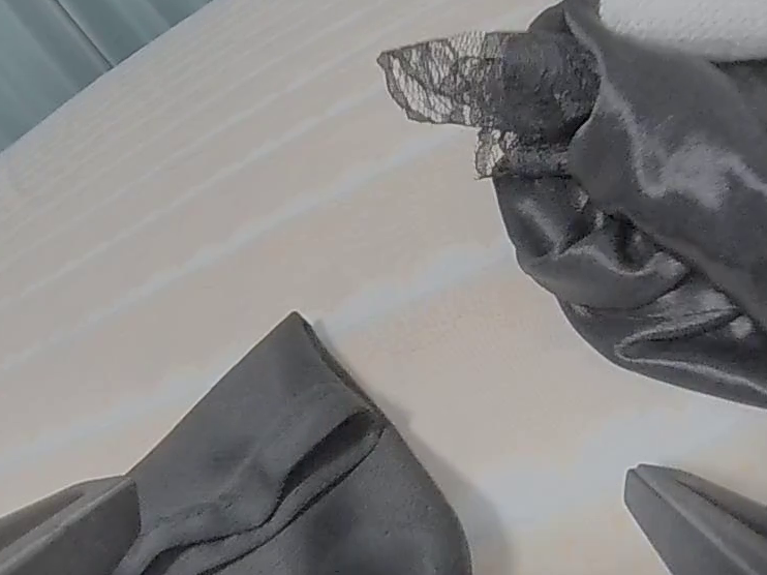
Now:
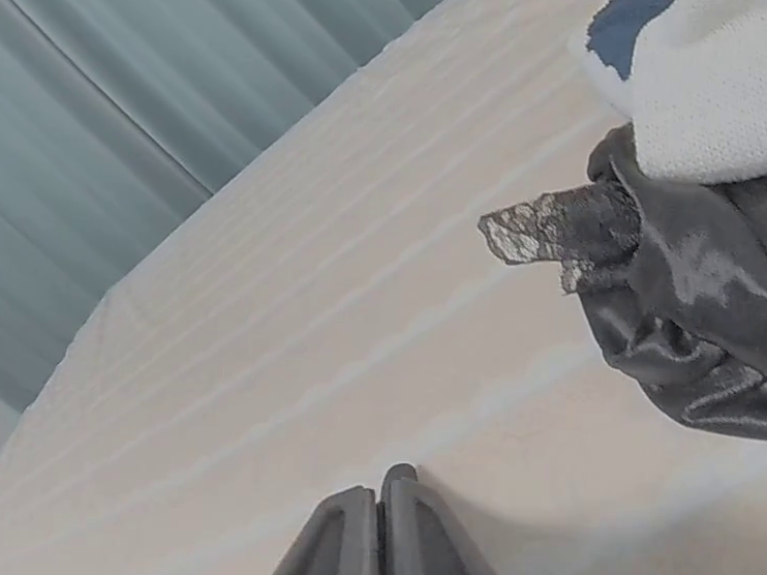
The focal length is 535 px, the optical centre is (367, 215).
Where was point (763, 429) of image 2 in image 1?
[723, 384]
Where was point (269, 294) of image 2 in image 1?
[143, 167]
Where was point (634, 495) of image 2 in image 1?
[535, 447]
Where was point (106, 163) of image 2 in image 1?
[6, 24]
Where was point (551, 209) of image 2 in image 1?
[478, 52]
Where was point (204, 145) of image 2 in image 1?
[118, 22]
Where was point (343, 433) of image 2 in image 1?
[188, 325]
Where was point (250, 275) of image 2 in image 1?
[129, 147]
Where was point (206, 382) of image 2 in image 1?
[60, 257]
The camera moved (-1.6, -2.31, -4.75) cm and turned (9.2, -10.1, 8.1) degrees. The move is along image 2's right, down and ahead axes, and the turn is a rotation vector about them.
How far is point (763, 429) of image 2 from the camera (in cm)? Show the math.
Match in image 1: (723, 384)
Lens distortion: too large to triangulate
Depth by eye ≈ 12.7 cm
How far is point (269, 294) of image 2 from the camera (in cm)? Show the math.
Match in image 1: (143, 167)
Lens distortion: too large to triangulate
Depth by eye ≈ 51.3 cm
